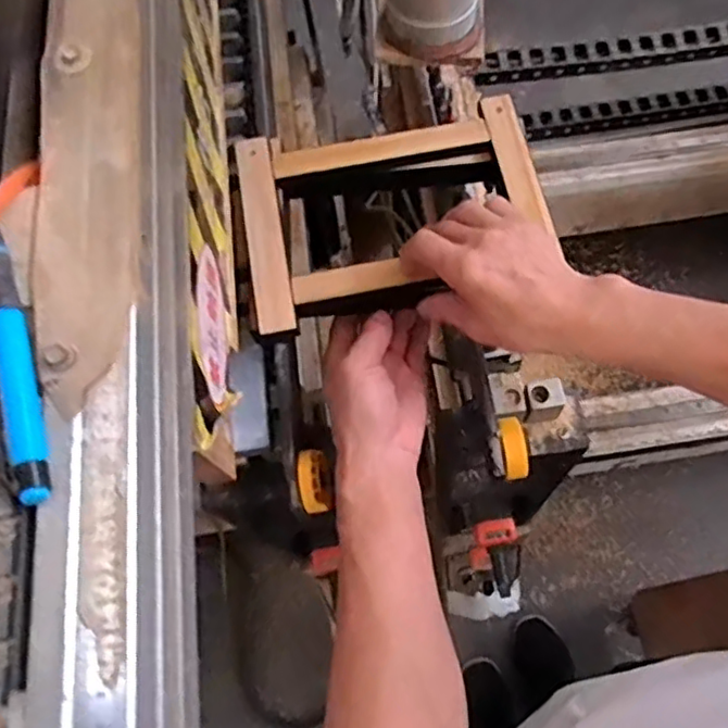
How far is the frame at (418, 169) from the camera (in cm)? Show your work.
Edges: (245, 240), (541, 188)
Physical size ≈ 24.6 cm
Size in pixels = √((541 − 245)² + (240 − 188)²) = 301 px
Focal length ≈ 680 px
Distance = focal length × physical size ÷ size in pixels = 680 × 24.6 ÷ 301 = 55.6 cm
